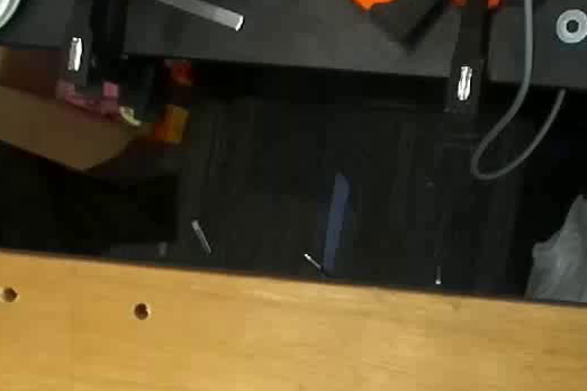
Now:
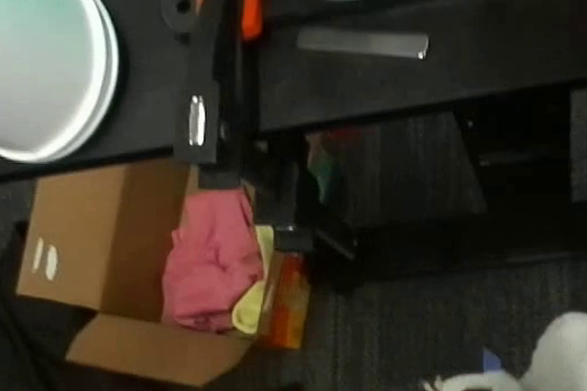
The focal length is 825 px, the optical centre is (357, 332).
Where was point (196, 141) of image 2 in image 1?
[73, 67]
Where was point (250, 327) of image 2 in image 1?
[135, 119]
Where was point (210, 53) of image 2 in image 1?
[89, 7]
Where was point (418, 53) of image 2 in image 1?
[235, 26]
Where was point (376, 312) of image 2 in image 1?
[250, 126]
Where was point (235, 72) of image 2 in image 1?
[106, 19]
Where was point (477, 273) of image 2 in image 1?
[342, 108]
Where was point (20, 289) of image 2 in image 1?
out of view
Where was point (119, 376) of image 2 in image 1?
[12, 146]
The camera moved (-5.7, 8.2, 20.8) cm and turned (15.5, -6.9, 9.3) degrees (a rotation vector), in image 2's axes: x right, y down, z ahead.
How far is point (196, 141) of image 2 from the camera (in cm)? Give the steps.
Same point in image 1: (73, 67)
Lens distortion: small
With the camera's turn undone = (73, 67) rotated by (-15.5, 6.9, -9.3) degrees = (171, 340)
Shift in y = 340 − 141 = 199 px
Pixels from centre = 340 − 332 = 8 px
Depth = (focal length × move down − pixels from centre × move ahead) ÷ shift = (825 × 8.2 − 8 × 20.8) ÷ 199 = (6765 − 166.4) ÷ 199 = 6598.6 ÷ 199 = 33.2 cm
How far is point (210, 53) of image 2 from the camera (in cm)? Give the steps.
Same point in image 1: (89, 7)
Lens distortion: small
With the camera's turn undone = (89, 7) rotated by (-15.5, 6.9, -9.3) degrees = (180, 285)
Shift in y = 285 − 53 = 232 px
Pixels from centre = 285 − 332 = -47 px
Depth = (focal length × move down − pixels from centre × move ahead) ÷ shift = (825 × 8.2 − (-47) × 20.8) ÷ 232 = (6765 − (-977.6)) ÷ 232 = 7742.6 ÷ 232 = 33.4 cm
